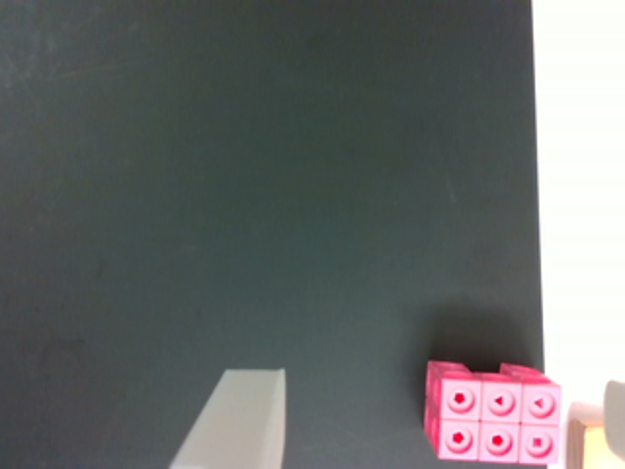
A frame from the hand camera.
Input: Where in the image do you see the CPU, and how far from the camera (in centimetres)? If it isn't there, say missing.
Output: missing
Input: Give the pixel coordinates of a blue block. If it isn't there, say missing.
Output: missing
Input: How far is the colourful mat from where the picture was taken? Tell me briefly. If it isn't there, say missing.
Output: missing
